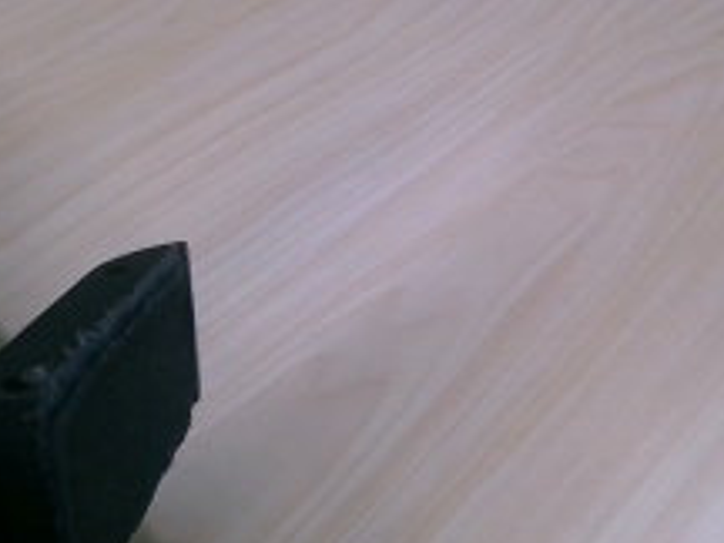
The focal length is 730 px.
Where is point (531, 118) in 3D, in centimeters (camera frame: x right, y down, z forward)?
(7.7, -6.9, 32.0)

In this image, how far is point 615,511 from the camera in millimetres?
249

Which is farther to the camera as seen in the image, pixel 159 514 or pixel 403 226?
pixel 403 226

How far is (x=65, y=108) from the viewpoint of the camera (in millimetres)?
301

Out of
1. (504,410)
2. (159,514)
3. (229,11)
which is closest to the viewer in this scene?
(159,514)

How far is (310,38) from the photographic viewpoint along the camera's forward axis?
0.329 metres

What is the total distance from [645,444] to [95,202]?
0.734ft

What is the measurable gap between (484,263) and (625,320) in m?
0.060

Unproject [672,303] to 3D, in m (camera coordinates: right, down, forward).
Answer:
(0.125, 0.013, 0.286)

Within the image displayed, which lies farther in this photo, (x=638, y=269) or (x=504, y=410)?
(x=638, y=269)

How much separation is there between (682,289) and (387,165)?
0.131 meters

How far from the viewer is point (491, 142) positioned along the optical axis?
31.2 centimetres

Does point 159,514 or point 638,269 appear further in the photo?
point 638,269

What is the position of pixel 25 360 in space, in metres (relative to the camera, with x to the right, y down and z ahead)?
(-0.031, 0.008, 0.070)

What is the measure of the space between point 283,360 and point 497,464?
83 mm

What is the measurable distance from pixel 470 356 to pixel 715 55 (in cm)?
21.6

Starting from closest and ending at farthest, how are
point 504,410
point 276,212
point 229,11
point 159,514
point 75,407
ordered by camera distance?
point 75,407 → point 159,514 → point 504,410 → point 276,212 → point 229,11

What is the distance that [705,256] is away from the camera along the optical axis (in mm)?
297

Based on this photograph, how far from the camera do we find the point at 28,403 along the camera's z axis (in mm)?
64

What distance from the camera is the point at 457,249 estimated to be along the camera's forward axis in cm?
28.7

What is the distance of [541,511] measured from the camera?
247 millimetres

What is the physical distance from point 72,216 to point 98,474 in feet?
0.742

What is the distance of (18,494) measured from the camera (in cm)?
6.7
